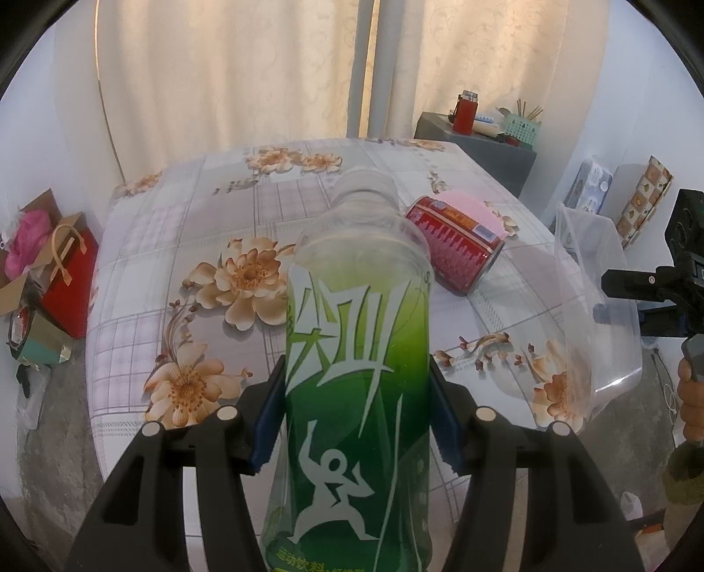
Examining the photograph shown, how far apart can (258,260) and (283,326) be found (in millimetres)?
83

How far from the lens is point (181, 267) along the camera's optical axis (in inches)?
9.64

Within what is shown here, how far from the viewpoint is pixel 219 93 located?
0.686m

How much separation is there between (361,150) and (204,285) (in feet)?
1.180

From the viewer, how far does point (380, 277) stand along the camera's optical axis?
0.097 meters

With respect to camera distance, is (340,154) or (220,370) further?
(340,154)

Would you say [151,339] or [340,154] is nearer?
[151,339]

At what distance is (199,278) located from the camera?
23.8 cm

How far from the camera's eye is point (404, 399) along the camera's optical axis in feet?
0.280

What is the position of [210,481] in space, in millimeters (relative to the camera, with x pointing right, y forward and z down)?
(-34, 48, 45)

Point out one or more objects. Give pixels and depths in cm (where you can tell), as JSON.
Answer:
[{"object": "red can", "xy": [453, 251], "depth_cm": 22.1}, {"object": "flowered table", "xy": [185, 246], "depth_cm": 26.5}, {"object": "green-labelled clear bottle", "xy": [357, 375]}]

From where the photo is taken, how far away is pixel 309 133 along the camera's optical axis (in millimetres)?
927

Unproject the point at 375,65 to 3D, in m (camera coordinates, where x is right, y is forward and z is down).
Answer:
(0.088, 0.717, -0.843)

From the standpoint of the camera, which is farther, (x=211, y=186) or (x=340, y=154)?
(x=340, y=154)

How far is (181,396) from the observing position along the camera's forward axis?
0.550 feet

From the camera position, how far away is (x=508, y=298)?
0.827 feet

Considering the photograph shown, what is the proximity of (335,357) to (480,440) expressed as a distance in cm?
5.3

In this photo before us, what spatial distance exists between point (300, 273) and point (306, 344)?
1.06 inches
